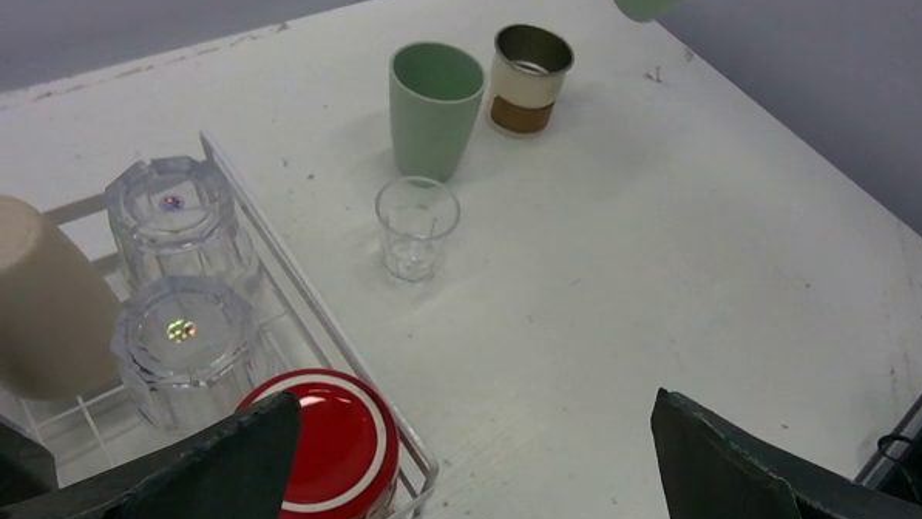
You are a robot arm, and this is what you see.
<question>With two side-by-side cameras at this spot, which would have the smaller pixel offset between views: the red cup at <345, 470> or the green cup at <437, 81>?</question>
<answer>the green cup</answer>
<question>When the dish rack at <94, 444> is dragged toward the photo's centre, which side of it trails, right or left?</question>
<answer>left</answer>
